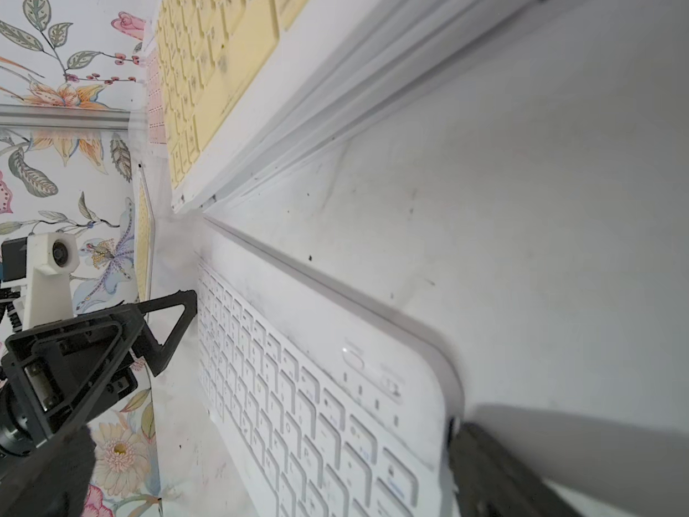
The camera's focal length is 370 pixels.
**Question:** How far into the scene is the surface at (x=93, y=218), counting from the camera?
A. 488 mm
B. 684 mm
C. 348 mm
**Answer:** B

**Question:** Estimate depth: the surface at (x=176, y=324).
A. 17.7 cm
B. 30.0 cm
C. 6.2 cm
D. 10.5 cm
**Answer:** B

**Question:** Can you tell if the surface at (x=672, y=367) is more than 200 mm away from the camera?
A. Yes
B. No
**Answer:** B

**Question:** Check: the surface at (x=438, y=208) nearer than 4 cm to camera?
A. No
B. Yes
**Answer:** A

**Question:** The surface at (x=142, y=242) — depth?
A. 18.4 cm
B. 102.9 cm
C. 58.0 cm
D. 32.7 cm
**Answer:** C

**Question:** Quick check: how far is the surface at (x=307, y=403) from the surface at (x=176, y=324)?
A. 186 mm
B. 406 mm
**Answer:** A

